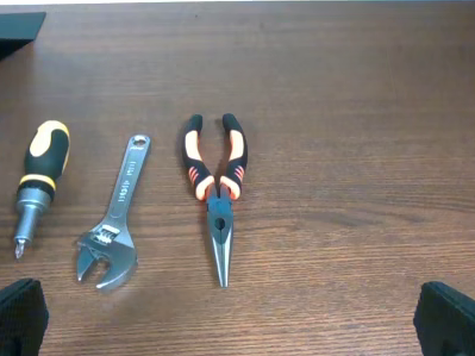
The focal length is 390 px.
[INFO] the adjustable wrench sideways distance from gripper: 8.4 cm left
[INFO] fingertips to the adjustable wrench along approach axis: 13.9 cm
